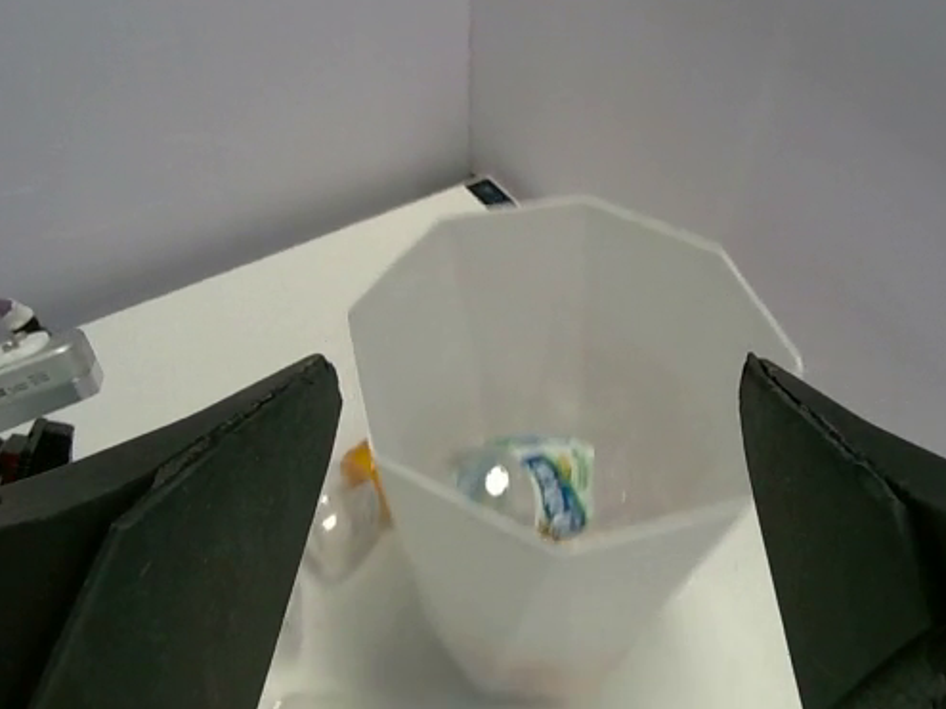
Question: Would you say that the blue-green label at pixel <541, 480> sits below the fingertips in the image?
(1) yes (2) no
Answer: (1)

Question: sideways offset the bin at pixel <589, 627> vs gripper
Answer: 1.6cm right

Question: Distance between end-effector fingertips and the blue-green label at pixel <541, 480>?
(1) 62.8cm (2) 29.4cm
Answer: (2)

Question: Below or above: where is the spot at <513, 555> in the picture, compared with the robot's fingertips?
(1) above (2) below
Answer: (2)

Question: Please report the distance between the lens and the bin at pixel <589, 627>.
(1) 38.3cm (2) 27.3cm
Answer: (1)

